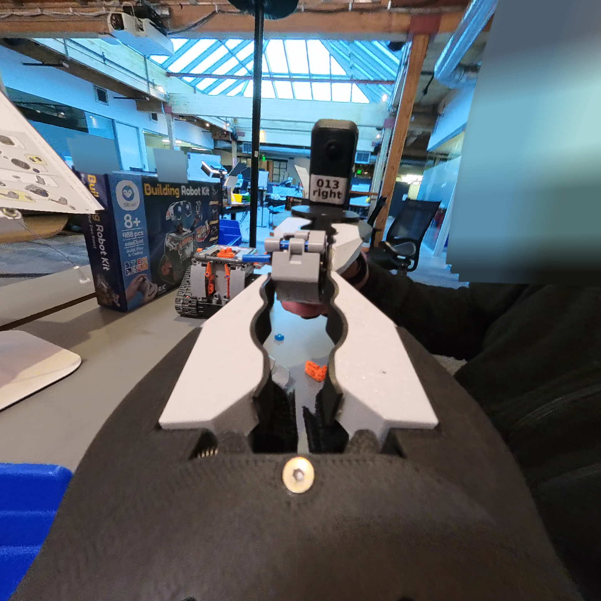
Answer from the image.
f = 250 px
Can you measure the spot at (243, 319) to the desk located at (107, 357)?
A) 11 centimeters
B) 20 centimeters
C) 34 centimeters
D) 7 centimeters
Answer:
C) 34 centimeters
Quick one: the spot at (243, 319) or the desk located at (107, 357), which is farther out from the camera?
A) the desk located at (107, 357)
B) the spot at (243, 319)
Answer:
A) the desk located at (107, 357)
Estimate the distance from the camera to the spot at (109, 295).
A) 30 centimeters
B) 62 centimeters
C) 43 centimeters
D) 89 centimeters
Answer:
C) 43 centimeters
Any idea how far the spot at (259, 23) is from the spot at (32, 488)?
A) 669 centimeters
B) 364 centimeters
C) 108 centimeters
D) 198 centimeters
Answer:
D) 198 centimeters
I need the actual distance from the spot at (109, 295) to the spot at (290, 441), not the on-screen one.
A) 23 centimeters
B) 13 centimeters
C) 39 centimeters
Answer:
C) 39 centimeters
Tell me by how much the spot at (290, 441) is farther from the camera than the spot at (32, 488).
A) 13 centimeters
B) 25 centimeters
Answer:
A) 13 centimeters
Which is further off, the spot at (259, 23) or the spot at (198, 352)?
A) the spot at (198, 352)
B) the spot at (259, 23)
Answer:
B) the spot at (259, 23)
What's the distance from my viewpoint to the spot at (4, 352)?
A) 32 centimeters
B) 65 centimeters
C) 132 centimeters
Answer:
A) 32 centimeters
